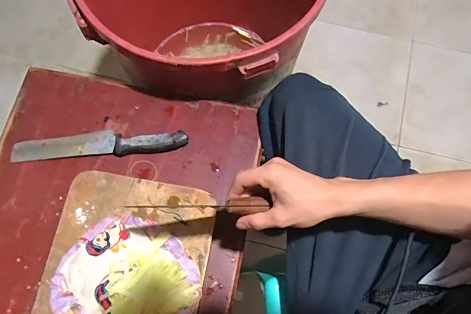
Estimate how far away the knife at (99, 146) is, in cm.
57.1
